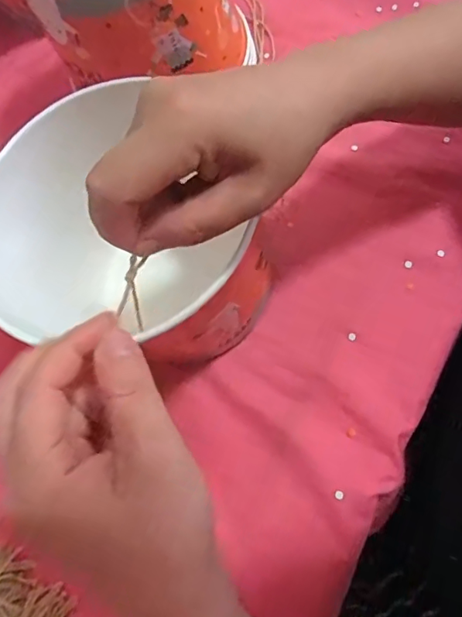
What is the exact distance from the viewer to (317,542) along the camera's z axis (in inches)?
13.29

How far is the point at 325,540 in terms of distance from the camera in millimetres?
337

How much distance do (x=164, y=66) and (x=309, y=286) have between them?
19.8cm

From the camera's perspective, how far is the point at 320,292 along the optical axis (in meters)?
0.380

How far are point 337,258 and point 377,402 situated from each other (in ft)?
0.365

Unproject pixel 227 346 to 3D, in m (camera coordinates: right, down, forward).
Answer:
(0.000, 0.027, 0.379)

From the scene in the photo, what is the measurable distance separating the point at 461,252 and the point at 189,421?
236 mm

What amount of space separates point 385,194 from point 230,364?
7.10 inches

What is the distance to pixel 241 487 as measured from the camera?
1.181 ft

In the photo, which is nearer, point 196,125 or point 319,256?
point 196,125

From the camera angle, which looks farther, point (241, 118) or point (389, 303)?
point (389, 303)

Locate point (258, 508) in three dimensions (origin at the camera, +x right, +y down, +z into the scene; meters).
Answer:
(0.021, 0.132, 0.354)

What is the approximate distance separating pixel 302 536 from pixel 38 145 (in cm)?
29.5

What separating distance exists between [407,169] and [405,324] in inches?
5.07

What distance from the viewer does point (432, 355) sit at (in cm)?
34.6

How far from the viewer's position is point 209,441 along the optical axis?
0.371 meters

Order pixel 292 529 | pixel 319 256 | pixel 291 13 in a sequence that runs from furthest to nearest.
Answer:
1. pixel 291 13
2. pixel 319 256
3. pixel 292 529

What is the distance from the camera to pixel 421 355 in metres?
0.347

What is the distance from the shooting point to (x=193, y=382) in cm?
37.9

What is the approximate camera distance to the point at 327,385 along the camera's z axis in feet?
1.179

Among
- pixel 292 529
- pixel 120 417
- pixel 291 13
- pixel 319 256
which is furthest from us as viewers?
pixel 291 13

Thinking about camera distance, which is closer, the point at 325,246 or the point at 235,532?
the point at 235,532

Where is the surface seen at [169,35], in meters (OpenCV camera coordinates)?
(-0.043, -0.194, 0.341)
